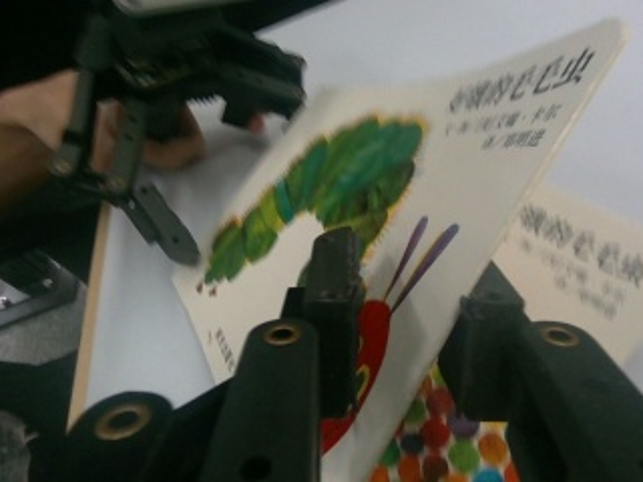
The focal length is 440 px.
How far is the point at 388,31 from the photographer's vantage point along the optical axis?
366 mm

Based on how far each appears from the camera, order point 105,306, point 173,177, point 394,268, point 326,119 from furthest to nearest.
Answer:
point 173,177, point 105,306, point 326,119, point 394,268

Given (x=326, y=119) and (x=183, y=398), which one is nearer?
(x=183, y=398)

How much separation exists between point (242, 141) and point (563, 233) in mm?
227

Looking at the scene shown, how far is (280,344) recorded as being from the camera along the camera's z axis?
68mm

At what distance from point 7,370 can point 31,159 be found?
17.5 cm

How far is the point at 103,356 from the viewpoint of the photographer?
0.772 feet

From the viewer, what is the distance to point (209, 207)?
0.287m

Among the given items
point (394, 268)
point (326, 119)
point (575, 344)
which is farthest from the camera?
point (326, 119)

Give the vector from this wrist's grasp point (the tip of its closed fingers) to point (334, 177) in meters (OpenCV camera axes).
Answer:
(-0.011, -0.034, 0.082)

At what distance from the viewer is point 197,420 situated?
0.063m

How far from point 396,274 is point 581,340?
48mm

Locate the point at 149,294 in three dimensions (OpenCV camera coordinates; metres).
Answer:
(-0.096, 0.030, 0.253)

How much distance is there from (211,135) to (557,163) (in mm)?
244

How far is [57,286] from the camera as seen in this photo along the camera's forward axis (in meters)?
1.351

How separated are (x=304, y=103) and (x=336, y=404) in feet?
0.679

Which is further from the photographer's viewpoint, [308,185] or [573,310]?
[308,185]

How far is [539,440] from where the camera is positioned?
0.200 feet

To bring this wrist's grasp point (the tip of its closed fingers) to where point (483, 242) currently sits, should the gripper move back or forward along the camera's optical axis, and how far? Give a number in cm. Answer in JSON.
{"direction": "back", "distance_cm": 2.9}

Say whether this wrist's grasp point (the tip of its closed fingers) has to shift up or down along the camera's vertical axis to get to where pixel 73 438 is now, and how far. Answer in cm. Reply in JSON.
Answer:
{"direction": "down", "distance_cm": 1.7}

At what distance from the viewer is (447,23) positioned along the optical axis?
345 millimetres

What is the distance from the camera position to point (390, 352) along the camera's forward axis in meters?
0.092

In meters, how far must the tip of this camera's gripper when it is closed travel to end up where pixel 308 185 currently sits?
0.106

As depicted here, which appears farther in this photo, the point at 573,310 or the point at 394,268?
the point at 573,310

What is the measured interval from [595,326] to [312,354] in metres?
0.139

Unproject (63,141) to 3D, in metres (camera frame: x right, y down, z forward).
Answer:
(-0.116, -0.045, 0.206)

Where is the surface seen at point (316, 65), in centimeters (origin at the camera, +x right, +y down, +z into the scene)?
(-0.3, -14.7, 36.5)
